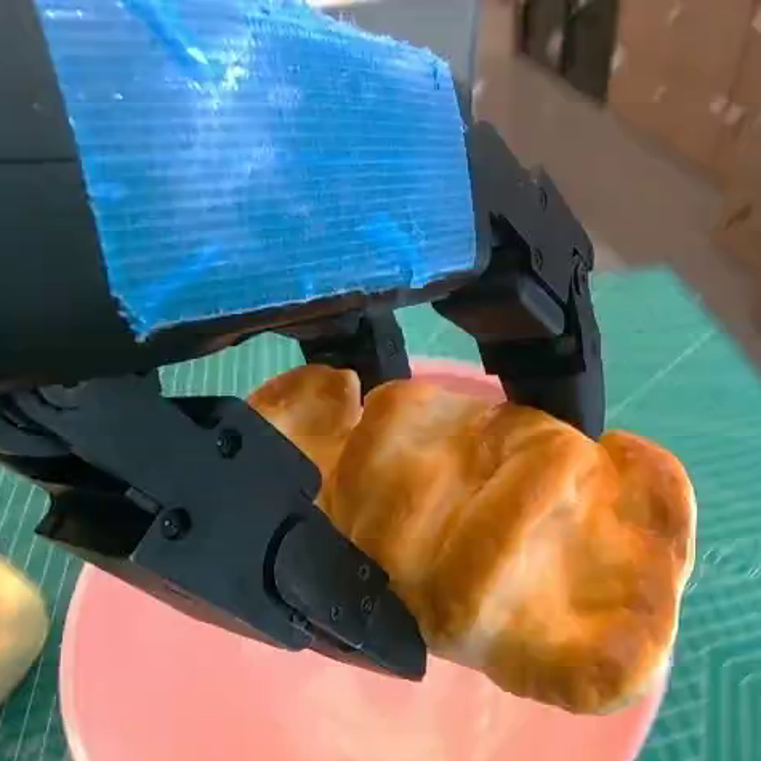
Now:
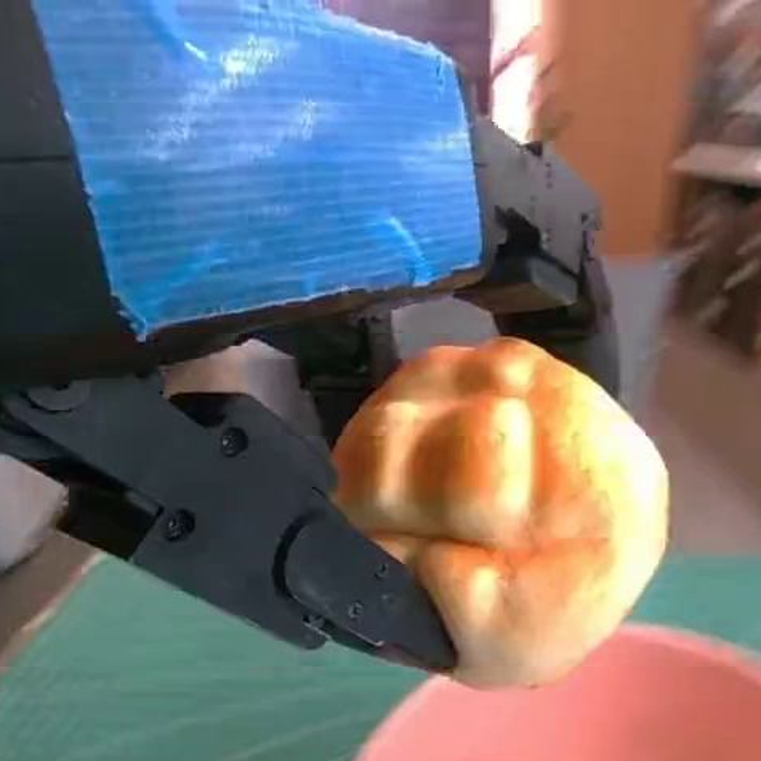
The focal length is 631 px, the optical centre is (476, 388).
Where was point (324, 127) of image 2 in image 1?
moved
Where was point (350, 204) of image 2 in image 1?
moved
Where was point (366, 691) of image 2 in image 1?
hidden
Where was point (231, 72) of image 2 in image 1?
on the gripper
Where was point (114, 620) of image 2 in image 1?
out of view
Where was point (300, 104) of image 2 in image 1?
moved
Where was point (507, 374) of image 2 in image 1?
moved
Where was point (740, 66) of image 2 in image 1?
out of view
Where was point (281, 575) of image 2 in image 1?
on the gripper
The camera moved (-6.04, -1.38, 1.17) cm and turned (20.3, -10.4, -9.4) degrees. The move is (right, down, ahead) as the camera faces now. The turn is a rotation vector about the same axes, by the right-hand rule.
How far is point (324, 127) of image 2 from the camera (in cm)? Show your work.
Same point in image 1: it moved, so can't triangulate
Estimated depth ≈ 6.9 cm
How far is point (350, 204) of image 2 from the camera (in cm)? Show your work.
Same point in image 1: it moved, so can't triangulate
Estimated depth ≈ 7.2 cm
